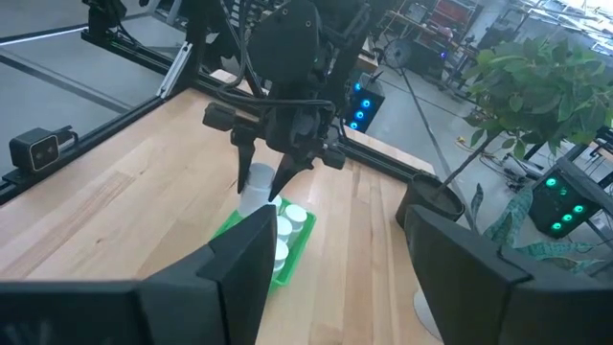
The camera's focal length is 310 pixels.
What advance is still needed to bring the fingertips level with the green basket near column 282, row 281?

22.9 centimeters

In this picture, the green basket near column 282, row 281 is left of the gripper or right?

left

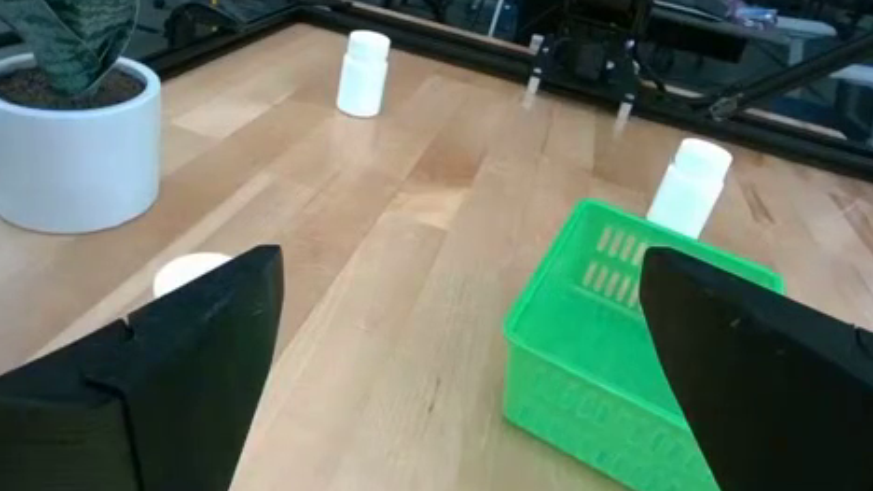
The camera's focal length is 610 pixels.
What advance is still needed to bring the fingertips level with the green basket near column 590, row 400?

10.2 centimeters

In this picture, the bottle near column 689, row 189 is left of the gripper or right?

right

